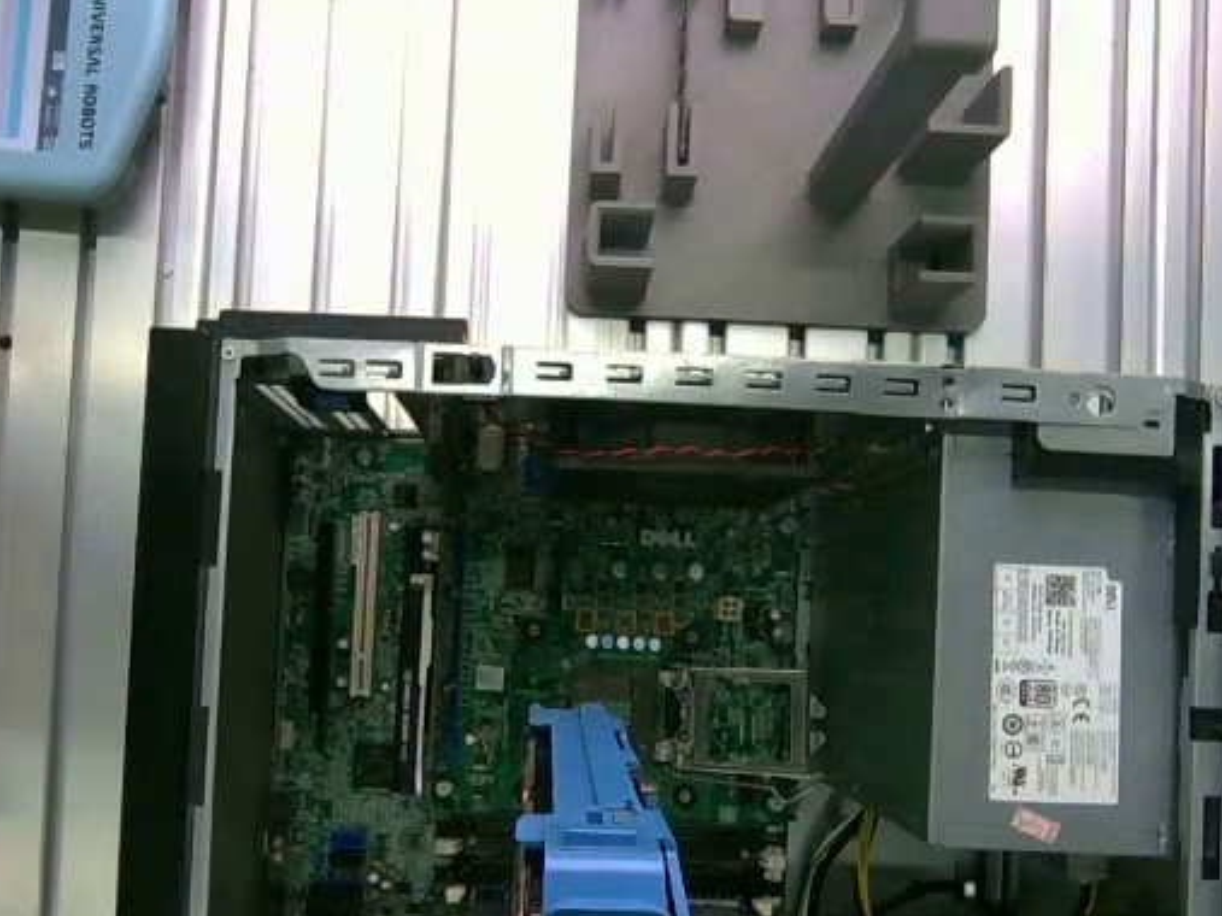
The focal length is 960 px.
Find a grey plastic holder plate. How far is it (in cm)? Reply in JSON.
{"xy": [815, 191], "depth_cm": 46.5}
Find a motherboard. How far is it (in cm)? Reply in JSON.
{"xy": [468, 596], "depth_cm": 45.4}
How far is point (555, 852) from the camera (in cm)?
14.2
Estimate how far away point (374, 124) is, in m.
0.483
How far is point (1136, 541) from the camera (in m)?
0.313
